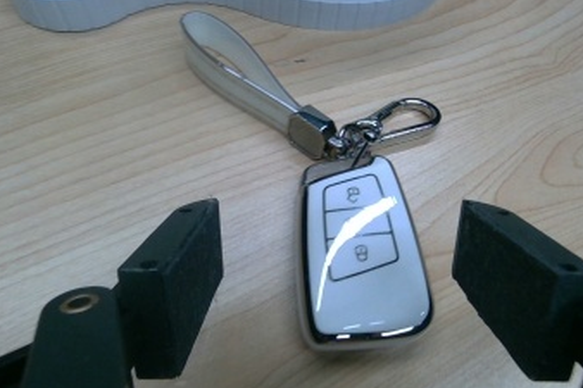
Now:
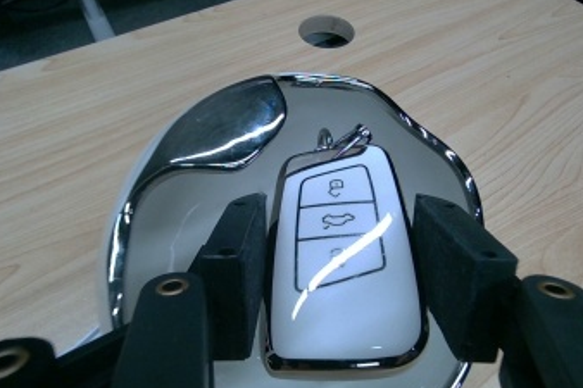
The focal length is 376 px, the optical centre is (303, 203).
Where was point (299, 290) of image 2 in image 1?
moved
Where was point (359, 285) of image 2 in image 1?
moved
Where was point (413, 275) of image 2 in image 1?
moved
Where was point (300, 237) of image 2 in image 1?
moved
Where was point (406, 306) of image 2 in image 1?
moved
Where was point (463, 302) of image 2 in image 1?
on the gripper
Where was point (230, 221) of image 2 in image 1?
on the gripper
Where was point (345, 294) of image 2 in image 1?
moved
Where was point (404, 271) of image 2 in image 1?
moved
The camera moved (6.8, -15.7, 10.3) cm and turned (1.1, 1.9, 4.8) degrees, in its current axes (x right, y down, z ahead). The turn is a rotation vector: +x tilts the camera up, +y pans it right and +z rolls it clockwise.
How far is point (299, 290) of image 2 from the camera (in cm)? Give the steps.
Same point in image 1: it moved, so can't triangulate
Depth ≈ 9.5 cm
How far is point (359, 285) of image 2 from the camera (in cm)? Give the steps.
Same point in image 1: it moved, so can't triangulate
Depth ≈ 9.5 cm
